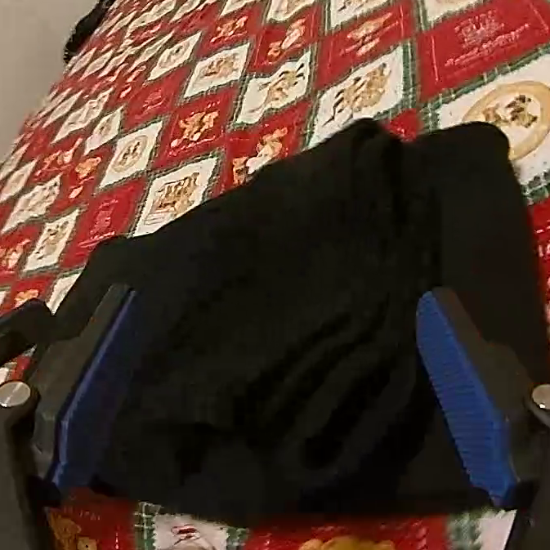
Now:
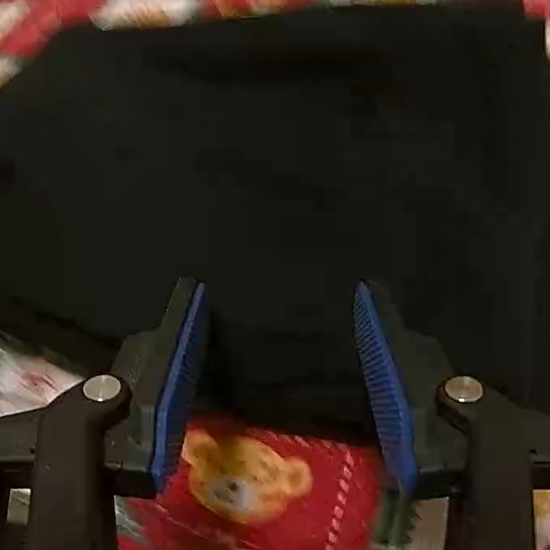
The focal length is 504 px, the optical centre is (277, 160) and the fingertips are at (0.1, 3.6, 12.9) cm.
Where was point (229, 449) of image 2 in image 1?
[334, 547]
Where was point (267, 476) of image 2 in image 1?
out of view
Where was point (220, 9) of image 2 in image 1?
[234, 173]
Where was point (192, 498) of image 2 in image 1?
out of view
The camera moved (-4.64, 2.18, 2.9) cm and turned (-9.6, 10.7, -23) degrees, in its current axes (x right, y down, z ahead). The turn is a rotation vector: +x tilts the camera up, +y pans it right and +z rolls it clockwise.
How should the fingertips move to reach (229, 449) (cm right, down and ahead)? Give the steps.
Same point in image 1: (334, 547)
Lens distortion: too large to triangulate
Depth by eye ≈ 13.7 cm
Right of the camera ≈ -1.5 cm
Down from the camera ≈ 8.9 cm
From the fingertips = (right, down, depth) - fingertips = (-1.5, 8.9, 13.7) - (0.1, 3.6, 12.9) = (-1.6, 5.3, 0.8) cm
Is that point where the fingertips would close? no
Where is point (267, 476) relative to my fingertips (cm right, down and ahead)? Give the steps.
Same point in image 1: out of view, so can't triangulate
Depth by eye ≈ 12.8 cm
Right of the camera ≈ -0.3 cm
Down from the camera ≈ 9.4 cm
From the fingertips = (right, down, depth) - fingertips = (-0.3, 9.4, 12.8) - (0.1, 3.6, 12.9) = (-0.4, 5.8, -0.1) cm
Is that point where the fingertips would close? no
